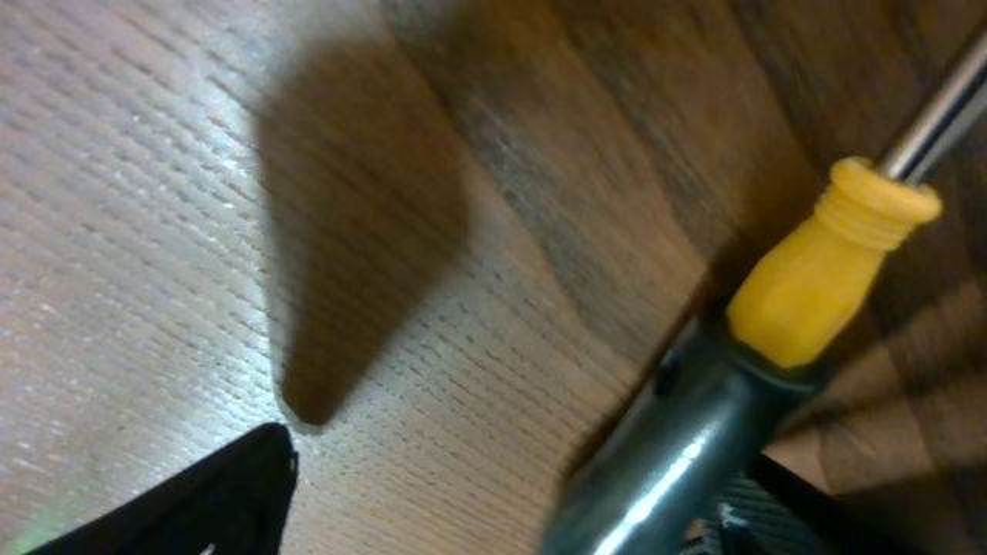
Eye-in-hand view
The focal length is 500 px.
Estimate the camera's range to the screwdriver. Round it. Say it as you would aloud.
Six centimetres

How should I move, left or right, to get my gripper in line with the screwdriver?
Right

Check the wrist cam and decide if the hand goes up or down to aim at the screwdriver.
Up

